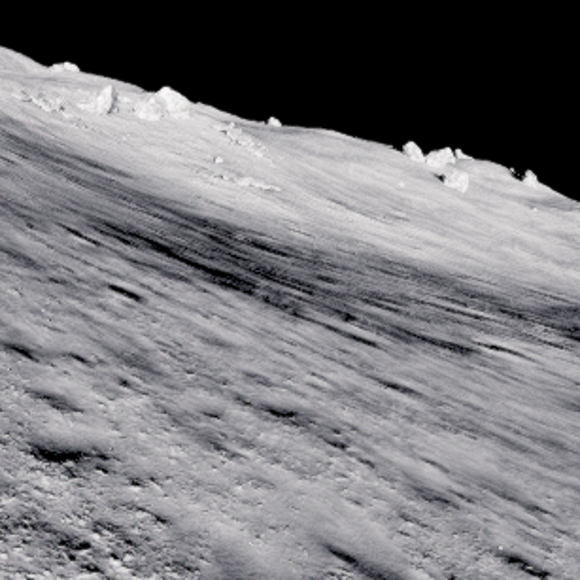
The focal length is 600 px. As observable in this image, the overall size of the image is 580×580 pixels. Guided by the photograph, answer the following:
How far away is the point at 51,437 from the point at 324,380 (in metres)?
6.29

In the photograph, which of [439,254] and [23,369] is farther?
[439,254]

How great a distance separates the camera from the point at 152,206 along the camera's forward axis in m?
24.9

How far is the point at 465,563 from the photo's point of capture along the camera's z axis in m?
7.99

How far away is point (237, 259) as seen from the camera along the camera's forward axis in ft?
66.7

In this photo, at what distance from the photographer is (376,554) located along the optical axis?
288 inches

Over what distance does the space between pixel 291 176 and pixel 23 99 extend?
22.6 metres

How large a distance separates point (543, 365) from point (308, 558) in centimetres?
1689

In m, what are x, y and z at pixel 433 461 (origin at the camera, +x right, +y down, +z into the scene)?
(2.01, 2.46, 10.45)

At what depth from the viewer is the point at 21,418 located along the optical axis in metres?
6.50

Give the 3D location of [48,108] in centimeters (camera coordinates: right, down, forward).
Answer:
(-1707, -1274, 3917)

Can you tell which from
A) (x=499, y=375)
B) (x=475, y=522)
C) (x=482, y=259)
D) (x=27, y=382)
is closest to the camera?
(x=27, y=382)

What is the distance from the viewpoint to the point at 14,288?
375 inches

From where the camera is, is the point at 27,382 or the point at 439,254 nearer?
the point at 27,382

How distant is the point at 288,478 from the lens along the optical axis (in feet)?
26.0

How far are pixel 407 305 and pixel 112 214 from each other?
1151cm

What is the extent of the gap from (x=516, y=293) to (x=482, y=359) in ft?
67.7

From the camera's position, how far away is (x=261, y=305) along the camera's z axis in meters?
15.4

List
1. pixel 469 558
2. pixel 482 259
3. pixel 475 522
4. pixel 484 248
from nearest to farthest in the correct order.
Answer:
pixel 469 558, pixel 475 522, pixel 482 259, pixel 484 248

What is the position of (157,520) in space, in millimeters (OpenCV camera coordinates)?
(-1305, 2131, 6086)

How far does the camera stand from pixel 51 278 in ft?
35.1

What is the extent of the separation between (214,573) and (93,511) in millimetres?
1188

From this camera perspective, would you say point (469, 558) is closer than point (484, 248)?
Yes
